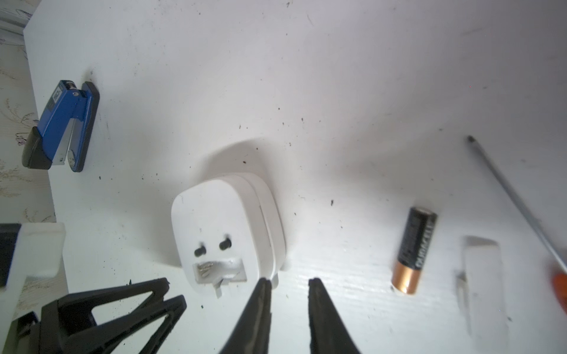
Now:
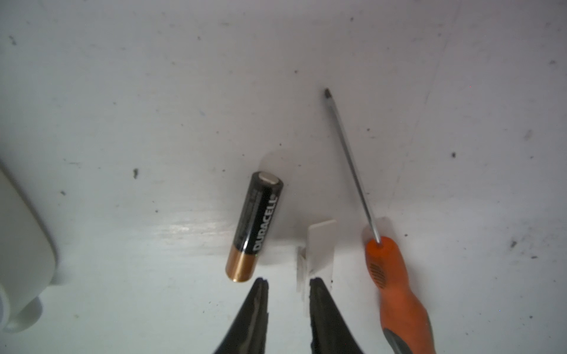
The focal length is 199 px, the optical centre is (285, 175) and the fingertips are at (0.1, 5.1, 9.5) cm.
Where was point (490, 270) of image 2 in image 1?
out of view
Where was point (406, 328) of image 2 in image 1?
out of view
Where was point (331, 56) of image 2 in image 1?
[471, 112]
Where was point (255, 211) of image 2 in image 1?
[416, 233]
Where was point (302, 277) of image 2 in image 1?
[465, 302]
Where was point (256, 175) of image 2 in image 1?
[413, 208]
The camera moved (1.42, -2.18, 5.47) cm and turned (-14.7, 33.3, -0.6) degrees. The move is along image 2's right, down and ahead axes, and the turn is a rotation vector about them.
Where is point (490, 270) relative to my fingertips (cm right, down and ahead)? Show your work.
In image 1: out of view, so can't triangulate
Depth by eye ≈ 12.8 cm
Right of the camera ≈ 13.2 cm
Down from the camera ≈ 5.7 cm
From the fingertips = (right, down, depth) − fingertips = (13.2, 5.7, 12.8) − (0.1, 5.1, 9.5) = (13.1, 0.6, 3.3) cm
Would closing now pinch that exact spot? no
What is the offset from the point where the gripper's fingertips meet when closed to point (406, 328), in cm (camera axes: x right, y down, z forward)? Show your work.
In image 1: out of view, so can't triangulate
Depth by eye ≈ 10.1 cm
Right of the camera ≈ 6.2 cm
Down from the camera ≈ 7.3 cm
From the fingertips = (right, down, depth) − fingertips = (6.2, 7.3, 10.1) − (0.1, 5.1, 9.5) = (6.1, 2.2, 0.6) cm
Would closing now pinch that exact spot? no
